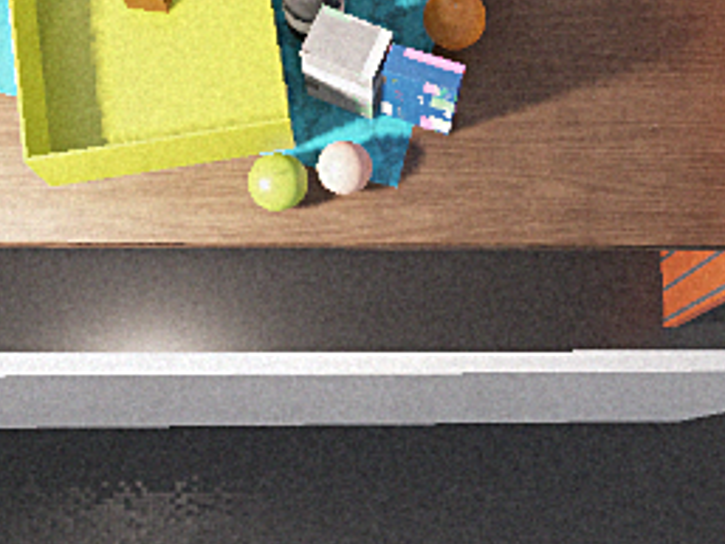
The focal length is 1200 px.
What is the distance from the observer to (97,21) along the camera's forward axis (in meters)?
1.563

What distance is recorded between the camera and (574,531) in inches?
86.59

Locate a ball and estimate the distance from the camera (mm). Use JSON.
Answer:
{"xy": [345, 167], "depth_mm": 1462}

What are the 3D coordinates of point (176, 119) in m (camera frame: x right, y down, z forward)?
(-0.233, -0.194, 1.540)

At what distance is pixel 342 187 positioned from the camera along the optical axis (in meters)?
1.475

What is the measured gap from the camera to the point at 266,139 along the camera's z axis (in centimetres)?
147.6

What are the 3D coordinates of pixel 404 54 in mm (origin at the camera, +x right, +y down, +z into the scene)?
(48, -251, 1373)

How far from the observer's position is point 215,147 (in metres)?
1.477

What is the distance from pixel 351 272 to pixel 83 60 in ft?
2.773

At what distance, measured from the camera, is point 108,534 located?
2.213 metres

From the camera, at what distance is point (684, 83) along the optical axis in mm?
1545

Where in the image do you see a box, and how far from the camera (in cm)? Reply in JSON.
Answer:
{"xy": [345, 60], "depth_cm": 138.6}

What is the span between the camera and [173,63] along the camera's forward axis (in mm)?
1552
